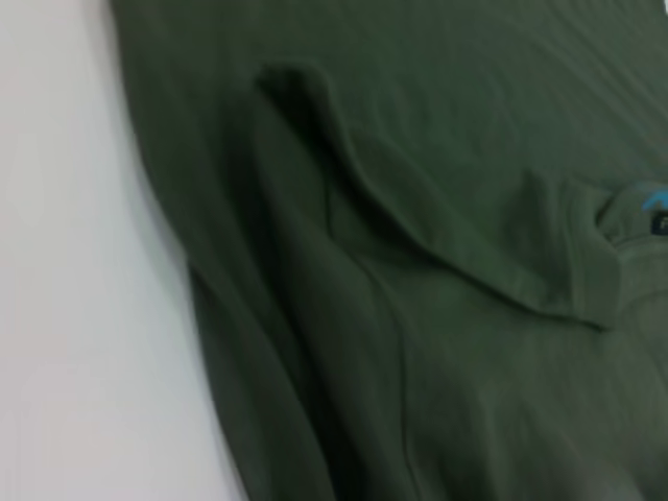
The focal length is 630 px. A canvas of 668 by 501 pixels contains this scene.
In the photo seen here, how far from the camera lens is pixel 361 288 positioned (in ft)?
0.765

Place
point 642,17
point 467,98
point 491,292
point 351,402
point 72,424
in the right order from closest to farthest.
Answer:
1. point 72,424
2. point 351,402
3. point 491,292
4. point 467,98
5. point 642,17

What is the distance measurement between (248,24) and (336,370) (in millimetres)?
162

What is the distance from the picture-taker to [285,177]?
245mm

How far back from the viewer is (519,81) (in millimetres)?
376

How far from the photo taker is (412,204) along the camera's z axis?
28.2 cm

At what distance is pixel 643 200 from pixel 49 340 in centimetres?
33.7

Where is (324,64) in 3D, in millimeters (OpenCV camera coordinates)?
(-1, -89, 296)

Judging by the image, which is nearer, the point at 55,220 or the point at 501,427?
the point at 55,220

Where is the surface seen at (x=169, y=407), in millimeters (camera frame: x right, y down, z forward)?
(-46, 45, 189)

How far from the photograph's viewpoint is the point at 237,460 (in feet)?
0.610

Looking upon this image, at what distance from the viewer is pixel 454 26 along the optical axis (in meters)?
0.369

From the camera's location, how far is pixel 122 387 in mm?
185

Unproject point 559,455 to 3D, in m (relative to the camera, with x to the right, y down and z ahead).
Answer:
(0.092, 0.080, 0.255)

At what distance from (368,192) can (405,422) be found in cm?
9.4

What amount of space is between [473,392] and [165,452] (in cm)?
11.6

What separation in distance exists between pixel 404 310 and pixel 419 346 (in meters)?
0.015

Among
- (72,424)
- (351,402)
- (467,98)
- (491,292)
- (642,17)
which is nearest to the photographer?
(72,424)

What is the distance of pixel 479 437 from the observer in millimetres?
229

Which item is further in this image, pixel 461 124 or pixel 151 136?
pixel 461 124

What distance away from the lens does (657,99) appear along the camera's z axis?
1.494 ft

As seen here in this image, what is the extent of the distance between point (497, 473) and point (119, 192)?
0.164 m

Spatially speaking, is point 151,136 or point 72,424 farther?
point 151,136
